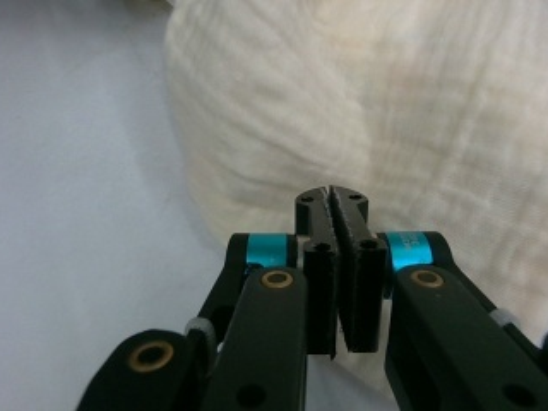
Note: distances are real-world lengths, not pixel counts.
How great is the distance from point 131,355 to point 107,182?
0.311 ft

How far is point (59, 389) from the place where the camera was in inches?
4.30

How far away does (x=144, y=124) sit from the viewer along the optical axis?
0.484 feet

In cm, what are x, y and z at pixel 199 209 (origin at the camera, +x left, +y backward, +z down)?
(2.5, -12.7, 0.1)

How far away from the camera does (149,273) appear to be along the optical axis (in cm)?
12.0

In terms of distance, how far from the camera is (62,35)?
0.586ft

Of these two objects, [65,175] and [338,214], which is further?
[65,175]

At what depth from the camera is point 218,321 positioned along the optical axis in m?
0.073

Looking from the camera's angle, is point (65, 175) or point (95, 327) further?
point (65, 175)

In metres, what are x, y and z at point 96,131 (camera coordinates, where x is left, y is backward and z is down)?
(0.070, -0.150, -0.030)

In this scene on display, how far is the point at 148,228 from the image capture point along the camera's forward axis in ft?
0.417

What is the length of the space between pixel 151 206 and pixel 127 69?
0.070 metres

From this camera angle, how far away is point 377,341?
0.079 metres

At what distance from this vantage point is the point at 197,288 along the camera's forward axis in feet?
0.379

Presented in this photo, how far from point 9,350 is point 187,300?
57 mm

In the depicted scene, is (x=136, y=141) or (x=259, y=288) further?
(x=136, y=141)
